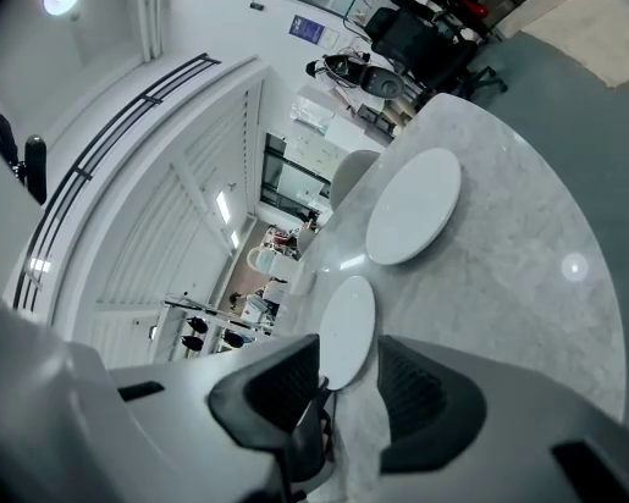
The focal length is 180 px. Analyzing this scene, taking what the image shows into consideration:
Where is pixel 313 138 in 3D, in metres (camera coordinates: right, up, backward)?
(-0.066, 1.804, -2.685)

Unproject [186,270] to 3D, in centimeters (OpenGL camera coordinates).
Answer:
(-267.7, -39.8, -355.5)

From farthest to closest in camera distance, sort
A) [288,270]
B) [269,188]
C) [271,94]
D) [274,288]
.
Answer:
[269,188]
[271,94]
[274,288]
[288,270]

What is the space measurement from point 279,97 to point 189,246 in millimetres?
3131

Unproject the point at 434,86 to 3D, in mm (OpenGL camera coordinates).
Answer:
(836, 1247, -892)

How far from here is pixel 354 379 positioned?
6.97 inches

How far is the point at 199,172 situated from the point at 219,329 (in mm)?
2418

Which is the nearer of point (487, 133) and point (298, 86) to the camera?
point (487, 133)

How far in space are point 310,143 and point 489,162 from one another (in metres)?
3.194

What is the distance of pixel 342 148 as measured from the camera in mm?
2609

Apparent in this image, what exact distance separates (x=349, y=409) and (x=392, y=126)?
2.956 meters

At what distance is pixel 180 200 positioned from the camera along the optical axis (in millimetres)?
2511

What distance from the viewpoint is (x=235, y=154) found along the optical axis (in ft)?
11.569

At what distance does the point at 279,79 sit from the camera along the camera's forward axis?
225.9 centimetres

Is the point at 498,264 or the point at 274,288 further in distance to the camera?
the point at 274,288

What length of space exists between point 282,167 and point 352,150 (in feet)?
7.093

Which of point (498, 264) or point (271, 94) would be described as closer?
point (498, 264)

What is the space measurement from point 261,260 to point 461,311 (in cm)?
61.4

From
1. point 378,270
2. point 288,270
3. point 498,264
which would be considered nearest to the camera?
point 498,264

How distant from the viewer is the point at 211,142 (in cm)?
255.8

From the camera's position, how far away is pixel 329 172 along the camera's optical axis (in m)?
3.264

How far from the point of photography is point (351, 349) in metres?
0.198

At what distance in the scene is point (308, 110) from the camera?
2.331 m
